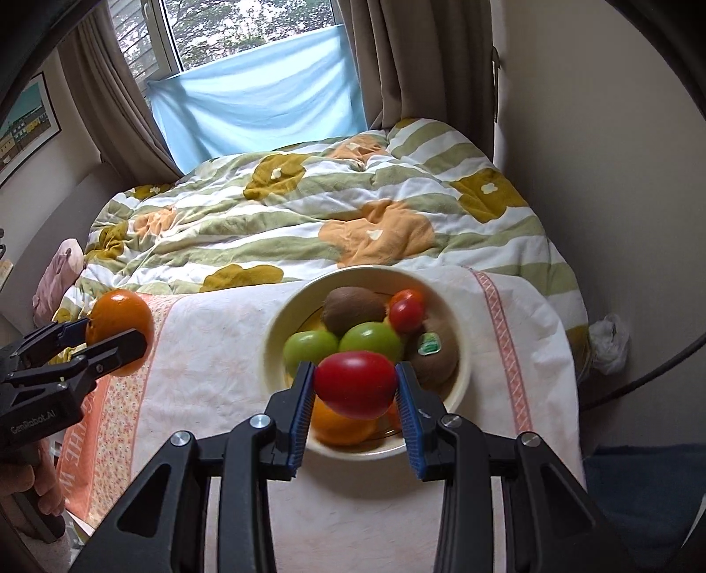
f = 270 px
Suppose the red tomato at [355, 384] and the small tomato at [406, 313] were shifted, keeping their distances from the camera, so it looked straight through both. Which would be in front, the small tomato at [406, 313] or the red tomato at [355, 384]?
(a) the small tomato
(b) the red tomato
b
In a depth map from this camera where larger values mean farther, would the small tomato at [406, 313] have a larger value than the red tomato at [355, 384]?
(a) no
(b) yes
b
